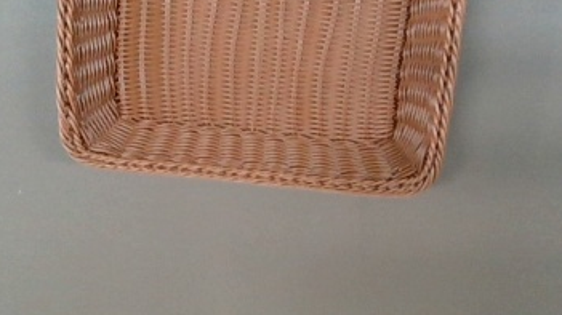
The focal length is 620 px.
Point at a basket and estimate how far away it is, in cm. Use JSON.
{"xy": [253, 39], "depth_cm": 59.1}
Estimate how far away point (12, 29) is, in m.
0.595
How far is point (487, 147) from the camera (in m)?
0.613
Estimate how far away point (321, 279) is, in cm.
64.4
